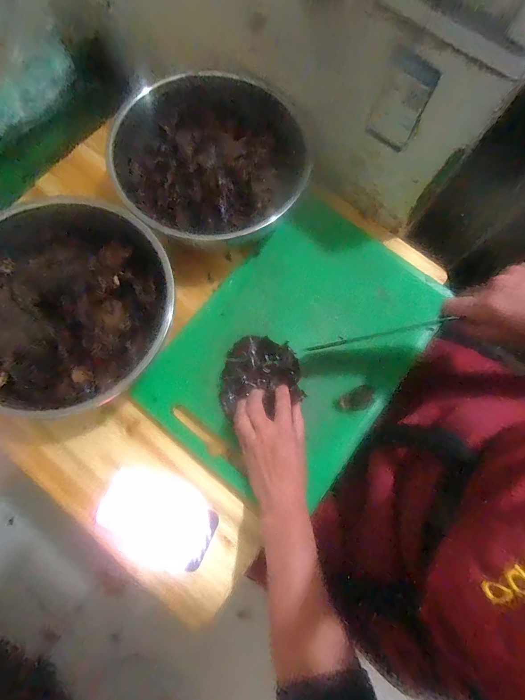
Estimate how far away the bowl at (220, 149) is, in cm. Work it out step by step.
Endpoints: (107, 161), (310, 161)
Actual span ≈ 33.4 cm
Span in the image = 310 - 107 = 203 px
Focal length ≈ 330 px
Depth = focal length · actual span / span in the image = 330 · 33.4 / 203 = 54.3 cm
